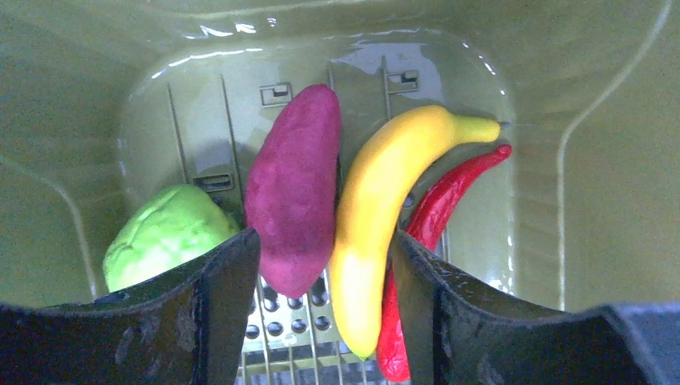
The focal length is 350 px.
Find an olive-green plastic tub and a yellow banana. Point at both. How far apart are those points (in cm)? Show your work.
Olive-green plastic tub: at (149, 84), depth: about 20.0 cm
Yellow banana: at (426, 131), depth: about 18.0 cm
Gap in the image plane: about 15.9 cm
Depth gap = 20.0 - 18.0 = 2.0 cm
Straight-line distance = sqrt(gap in the image plane^2 + depth gap^2) = sqrt(15.9^2 + 2.0^2) = 16.0 cm
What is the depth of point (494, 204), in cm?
22.1
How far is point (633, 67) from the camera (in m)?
0.129
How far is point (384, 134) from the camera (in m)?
0.180
